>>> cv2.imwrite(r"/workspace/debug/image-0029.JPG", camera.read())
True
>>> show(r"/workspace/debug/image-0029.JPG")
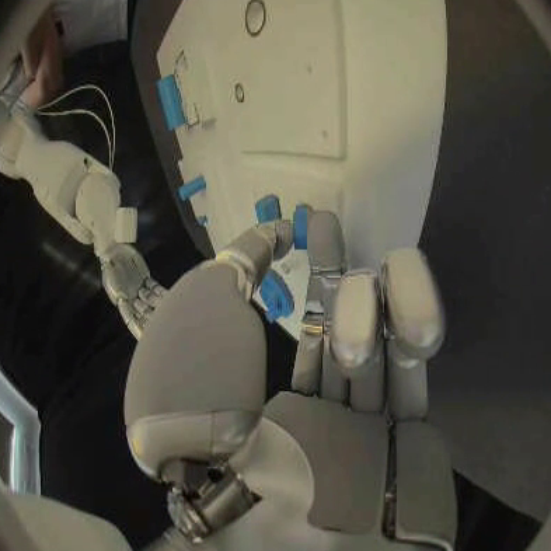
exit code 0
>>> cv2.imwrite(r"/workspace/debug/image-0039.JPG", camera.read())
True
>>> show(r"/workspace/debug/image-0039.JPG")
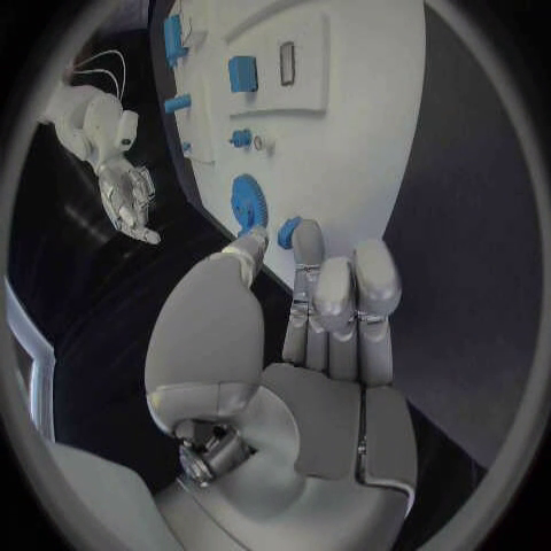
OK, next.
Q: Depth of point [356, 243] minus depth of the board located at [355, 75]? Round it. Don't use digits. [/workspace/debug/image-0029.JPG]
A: Two inches
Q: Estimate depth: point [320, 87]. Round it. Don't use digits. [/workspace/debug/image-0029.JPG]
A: Three inches
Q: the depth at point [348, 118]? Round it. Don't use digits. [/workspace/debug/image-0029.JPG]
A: Three inches
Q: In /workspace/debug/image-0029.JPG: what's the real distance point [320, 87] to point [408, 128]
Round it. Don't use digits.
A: Two inches
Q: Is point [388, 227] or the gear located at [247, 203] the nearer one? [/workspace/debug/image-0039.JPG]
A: Point [388, 227]
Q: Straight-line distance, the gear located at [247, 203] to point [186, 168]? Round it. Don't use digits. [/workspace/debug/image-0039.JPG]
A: Twelve inches
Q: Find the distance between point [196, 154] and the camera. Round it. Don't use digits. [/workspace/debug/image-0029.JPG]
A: Ten inches
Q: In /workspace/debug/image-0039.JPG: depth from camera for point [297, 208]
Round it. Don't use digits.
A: Six inches
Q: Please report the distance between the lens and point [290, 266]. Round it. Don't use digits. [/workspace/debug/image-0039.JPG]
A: Eight inches
